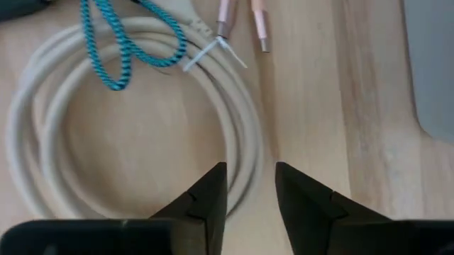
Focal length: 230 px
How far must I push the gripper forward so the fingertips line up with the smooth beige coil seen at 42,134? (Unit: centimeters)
roughly 1.4 cm
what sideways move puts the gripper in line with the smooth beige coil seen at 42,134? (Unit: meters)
0.108 m to the left
